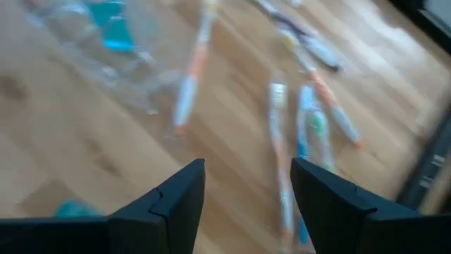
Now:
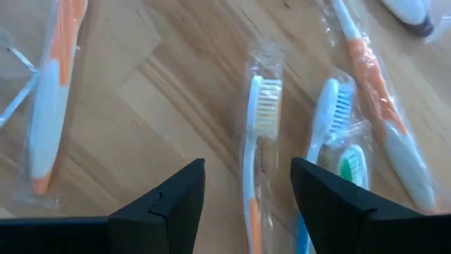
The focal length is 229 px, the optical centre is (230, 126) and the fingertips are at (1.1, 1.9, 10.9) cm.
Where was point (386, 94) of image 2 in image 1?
[327, 90]
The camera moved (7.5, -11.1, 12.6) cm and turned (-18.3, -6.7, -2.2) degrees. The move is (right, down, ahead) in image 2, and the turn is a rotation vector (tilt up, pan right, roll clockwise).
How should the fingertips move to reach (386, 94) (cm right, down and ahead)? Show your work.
Match in image 1: (327, 90)
Lens distortion: small
With the camera's turn undone = (327, 90) rotated by (18.3, 6.7, 2.2) degrees = (377, 8)
Parallax in y = 8 - 94 = -86 px
Pixels from centre = 8 - 126 = -118 px
Depth = (focal length * move down - pixels from centre * move ahead) / parallax = (229 * (-11.1) - (-118) * 12.6) / (-86) = (-2541.9 - (-1486.8)) / (-86) = -1055.1 / (-86) = 12.3 cm
Right of the camera = (x - centre x) * depth / focal length = (386 - 230) * 12.3 / 229 = 8.4 cm
Down from the camera = (y - centre y) * depth / focal length = (94 - 126) * 12.3 / 229 = -1.7 cm
Offset = (right, down, depth) - fingertips = (8.4, -1.7, 12.3) - (1.1, 1.9, 10.9) = (7.3, -3.6, 1.4) cm
Between the fingers? no
